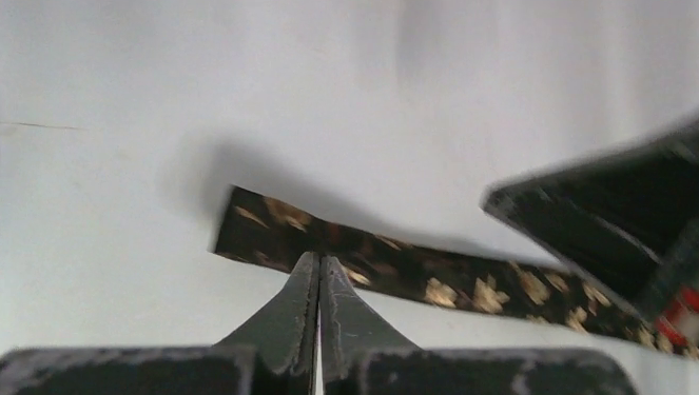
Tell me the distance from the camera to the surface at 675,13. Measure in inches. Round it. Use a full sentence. The surface at 675,13 sits 19 inches from the camera.
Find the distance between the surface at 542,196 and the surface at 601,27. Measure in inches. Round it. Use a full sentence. A string stretched from the surface at 542,196 to the surface at 601,27 would measure 12 inches.
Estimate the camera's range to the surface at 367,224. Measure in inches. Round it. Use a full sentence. The camera sees the surface at 367,224 at a depth of 11 inches.
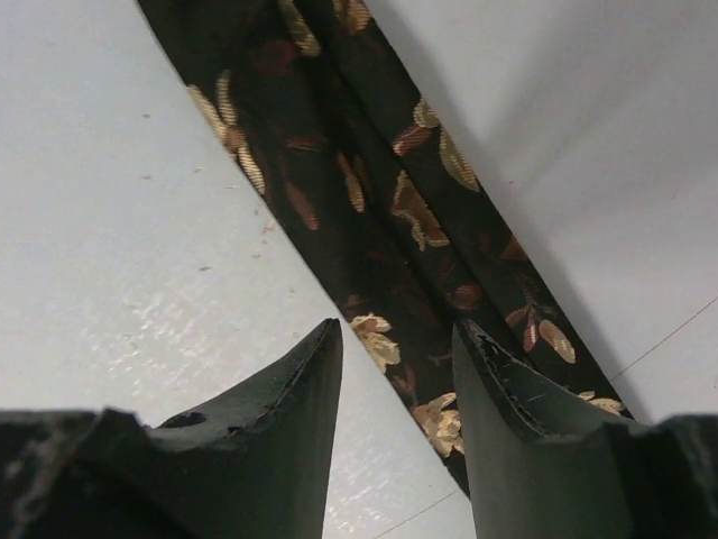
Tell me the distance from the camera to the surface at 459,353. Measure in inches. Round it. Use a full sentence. The surface at 459,353 sits 6 inches from the camera.
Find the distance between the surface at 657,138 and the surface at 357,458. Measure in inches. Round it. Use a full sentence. A string stretched from the surface at 657,138 to the surface at 357,458 would measure 6 inches.
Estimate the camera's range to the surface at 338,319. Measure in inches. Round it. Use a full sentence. The camera sees the surface at 338,319 at a depth of 6 inches.
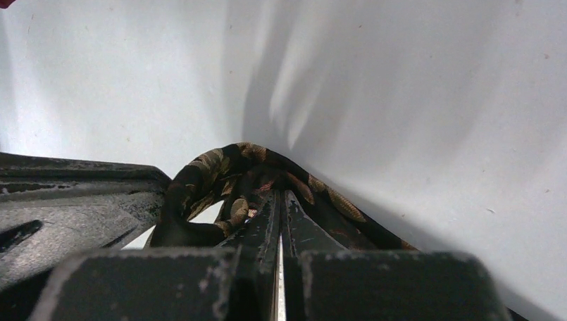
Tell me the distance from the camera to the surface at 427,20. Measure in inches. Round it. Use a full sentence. The surface at 427,20 sits 4 inches from the camera.
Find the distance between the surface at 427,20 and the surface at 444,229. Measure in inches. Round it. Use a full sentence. A string stretched from the surface at 427,20 to the surface at 444,229 would measure 3 inches.
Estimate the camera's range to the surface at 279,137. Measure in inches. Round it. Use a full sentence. The camera sees the surface at 279,137 at a depth of 6 inches.
